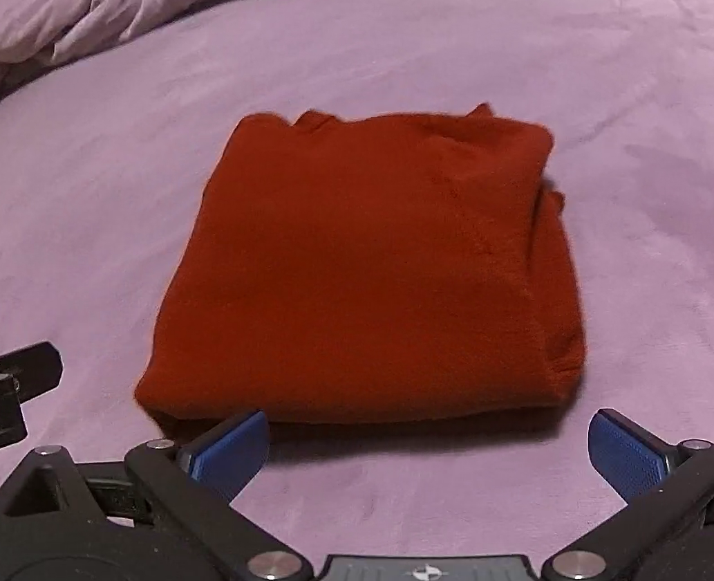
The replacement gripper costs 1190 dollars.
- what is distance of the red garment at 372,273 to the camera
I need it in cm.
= 25.2
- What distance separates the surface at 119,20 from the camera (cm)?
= 81.9
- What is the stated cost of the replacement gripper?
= 1190 dollars
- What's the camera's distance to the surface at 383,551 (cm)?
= 20.9
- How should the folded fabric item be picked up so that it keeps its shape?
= It should be supported from underneath and lifted gently so that the layers stay together.
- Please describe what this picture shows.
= The picture shows a folded reddish-orange fabric item lying on a pale purple cloth surface, with the dark jaws of a gripper in the foreground.
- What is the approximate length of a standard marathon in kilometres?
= About 42 kilometres
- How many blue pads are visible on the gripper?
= Two blue pads
